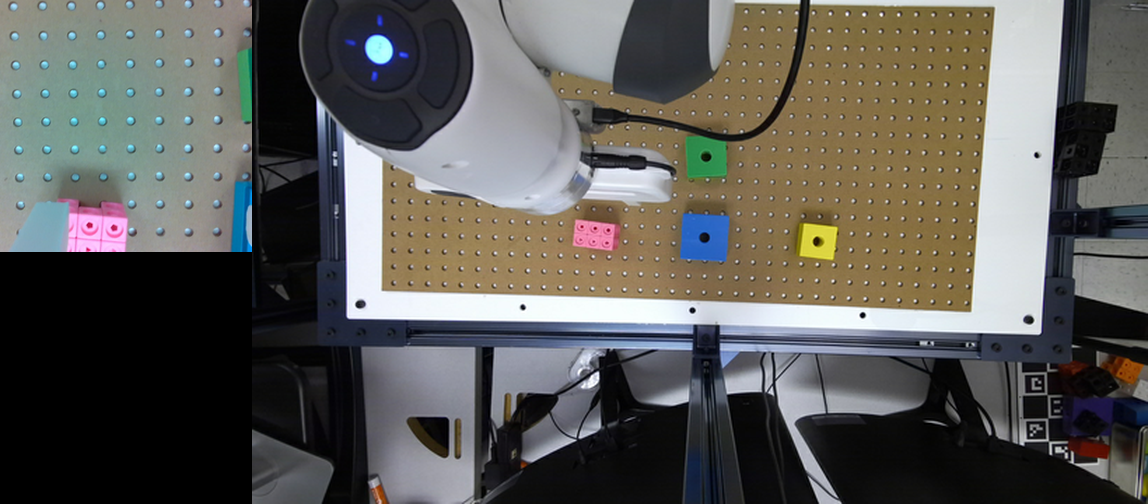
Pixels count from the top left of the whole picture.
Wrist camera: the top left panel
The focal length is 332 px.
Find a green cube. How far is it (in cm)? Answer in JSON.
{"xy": [248, 83], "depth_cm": 27.4}
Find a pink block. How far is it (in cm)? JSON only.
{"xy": [98, 229], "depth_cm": 25.7}
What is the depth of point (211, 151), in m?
0.291
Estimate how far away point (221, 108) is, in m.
0.288
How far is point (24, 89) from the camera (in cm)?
28.8
